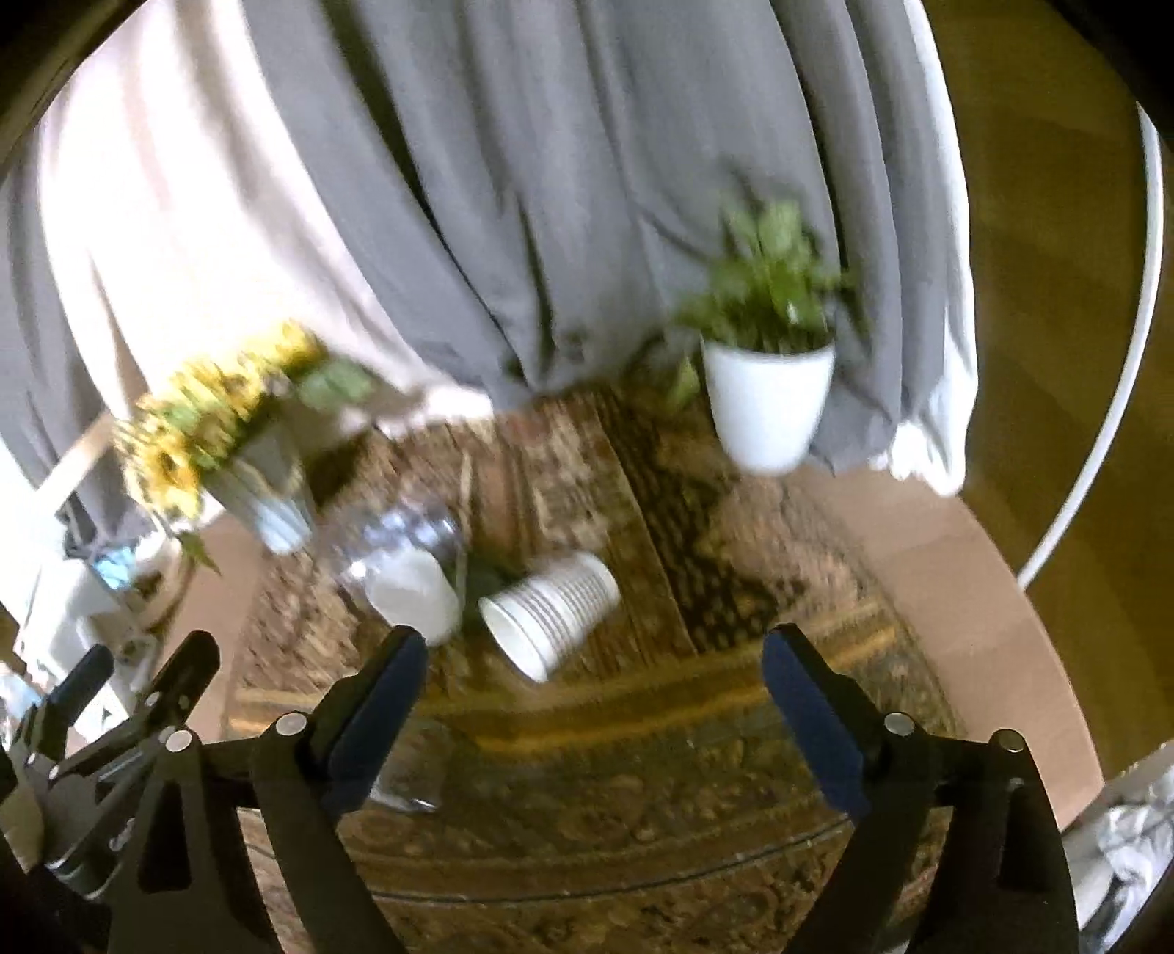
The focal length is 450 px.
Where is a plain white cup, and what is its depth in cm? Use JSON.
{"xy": [544, 617], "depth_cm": 32.1}
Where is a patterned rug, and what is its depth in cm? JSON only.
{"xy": [637, 803], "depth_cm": 26.3}
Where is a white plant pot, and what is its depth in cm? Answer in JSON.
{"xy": [764, 398], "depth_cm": 40.7}
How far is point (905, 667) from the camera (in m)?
0.293
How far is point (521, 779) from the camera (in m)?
0.285
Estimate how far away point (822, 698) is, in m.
0.077
